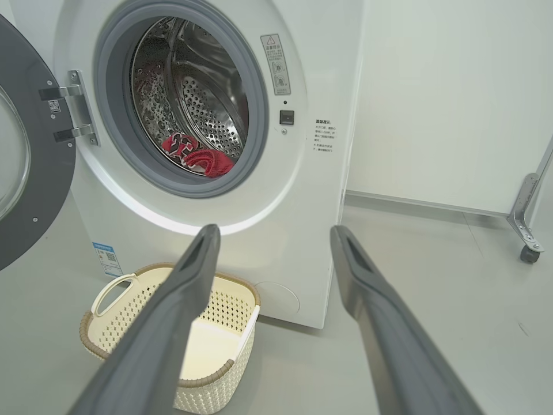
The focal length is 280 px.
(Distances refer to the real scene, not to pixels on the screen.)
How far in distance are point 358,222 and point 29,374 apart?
3.140 feet

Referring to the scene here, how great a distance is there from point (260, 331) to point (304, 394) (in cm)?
15.1

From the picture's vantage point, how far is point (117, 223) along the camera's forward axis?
591 millimetres

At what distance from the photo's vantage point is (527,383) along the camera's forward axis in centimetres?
53.6

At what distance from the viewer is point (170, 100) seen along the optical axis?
0.720 meters

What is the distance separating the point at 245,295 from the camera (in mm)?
548

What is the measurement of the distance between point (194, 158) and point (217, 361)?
0.401 metres

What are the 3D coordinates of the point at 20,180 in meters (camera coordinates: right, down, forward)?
(-0.390, -0.041, 0.407)

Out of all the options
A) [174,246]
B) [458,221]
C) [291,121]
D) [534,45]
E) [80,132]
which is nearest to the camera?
[291,121]

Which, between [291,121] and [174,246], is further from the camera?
[174,246]

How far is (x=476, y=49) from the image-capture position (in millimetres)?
741

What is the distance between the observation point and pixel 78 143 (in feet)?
1.686

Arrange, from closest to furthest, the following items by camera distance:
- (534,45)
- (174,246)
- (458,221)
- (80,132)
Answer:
(80,132) → (174,246) → (534,45) → (458,221)

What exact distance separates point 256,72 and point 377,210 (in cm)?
83.8

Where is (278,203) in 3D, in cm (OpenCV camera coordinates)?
(0.3, -0.7, 46.5)

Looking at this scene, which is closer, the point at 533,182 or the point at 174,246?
the point at 174,246

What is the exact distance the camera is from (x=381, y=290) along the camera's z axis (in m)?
0.077

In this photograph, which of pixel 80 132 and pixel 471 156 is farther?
pixel 471 156

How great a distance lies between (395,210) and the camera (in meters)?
1.095

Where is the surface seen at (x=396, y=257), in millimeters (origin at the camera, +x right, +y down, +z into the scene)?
(352, 146, 854)

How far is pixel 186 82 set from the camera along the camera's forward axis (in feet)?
2.476

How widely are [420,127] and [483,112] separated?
0.537 feet

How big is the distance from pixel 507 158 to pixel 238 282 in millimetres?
874
